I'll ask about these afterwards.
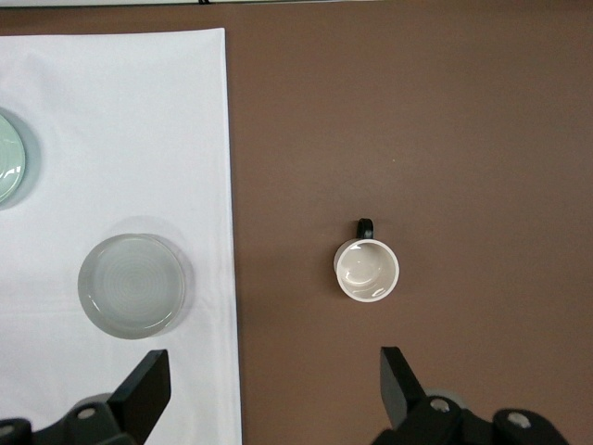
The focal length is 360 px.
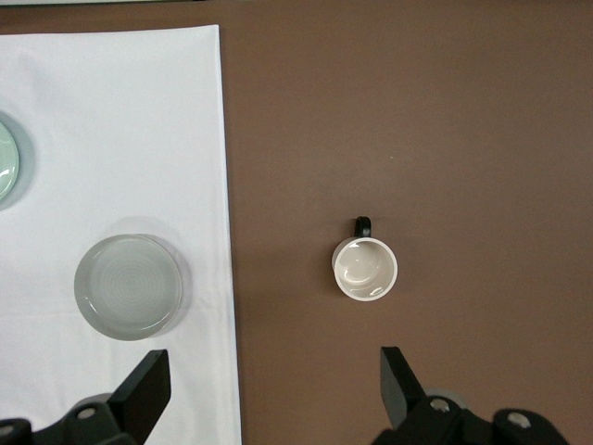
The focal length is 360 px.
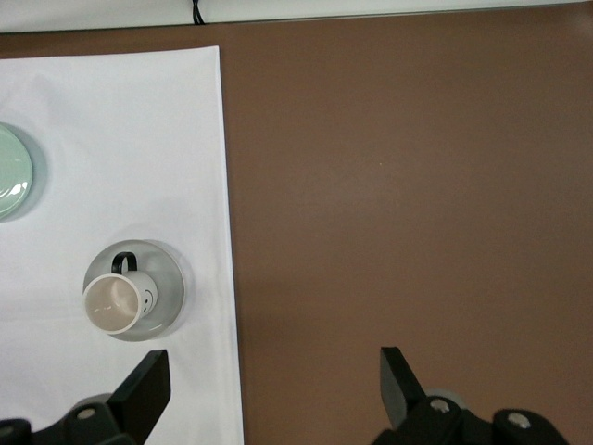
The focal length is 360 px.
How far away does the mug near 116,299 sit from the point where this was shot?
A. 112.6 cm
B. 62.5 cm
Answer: B
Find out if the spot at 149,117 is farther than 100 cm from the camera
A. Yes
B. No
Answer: B
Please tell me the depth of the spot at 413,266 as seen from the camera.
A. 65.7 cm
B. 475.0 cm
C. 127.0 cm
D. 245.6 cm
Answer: A
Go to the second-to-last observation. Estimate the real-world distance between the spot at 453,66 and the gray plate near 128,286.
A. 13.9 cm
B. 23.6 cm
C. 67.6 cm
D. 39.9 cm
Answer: C
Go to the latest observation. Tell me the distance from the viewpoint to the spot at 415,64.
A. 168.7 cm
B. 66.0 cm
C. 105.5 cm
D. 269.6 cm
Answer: B
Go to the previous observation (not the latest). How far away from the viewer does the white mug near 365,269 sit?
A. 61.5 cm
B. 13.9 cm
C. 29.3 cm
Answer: A
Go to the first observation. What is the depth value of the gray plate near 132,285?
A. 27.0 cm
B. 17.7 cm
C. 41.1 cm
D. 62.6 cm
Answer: D
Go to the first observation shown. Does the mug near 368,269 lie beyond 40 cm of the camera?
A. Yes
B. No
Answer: A
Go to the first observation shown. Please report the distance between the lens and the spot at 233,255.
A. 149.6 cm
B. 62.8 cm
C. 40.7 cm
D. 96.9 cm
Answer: B
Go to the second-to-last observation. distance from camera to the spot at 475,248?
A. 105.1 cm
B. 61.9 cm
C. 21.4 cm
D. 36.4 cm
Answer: B
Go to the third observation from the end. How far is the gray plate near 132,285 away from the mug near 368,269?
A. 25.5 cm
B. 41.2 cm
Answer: B
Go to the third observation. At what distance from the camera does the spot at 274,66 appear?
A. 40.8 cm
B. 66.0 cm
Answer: B
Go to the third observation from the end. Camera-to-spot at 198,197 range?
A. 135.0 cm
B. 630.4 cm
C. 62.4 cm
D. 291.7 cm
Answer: C
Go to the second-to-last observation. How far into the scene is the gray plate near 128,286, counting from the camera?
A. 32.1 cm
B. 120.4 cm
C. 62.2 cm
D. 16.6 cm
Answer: C
